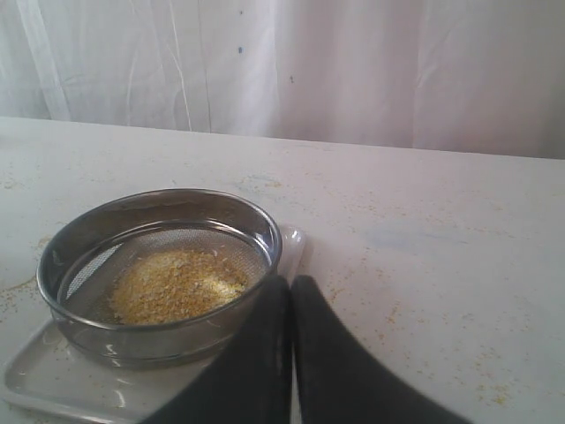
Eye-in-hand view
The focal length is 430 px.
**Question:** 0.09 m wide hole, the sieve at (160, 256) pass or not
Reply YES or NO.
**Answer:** NO

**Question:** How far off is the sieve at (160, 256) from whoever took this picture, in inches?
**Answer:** ~17.2 in

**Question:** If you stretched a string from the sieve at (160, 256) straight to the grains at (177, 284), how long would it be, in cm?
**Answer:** ~6.2 cm

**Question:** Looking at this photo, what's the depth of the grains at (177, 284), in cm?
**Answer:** ~38.5 cm

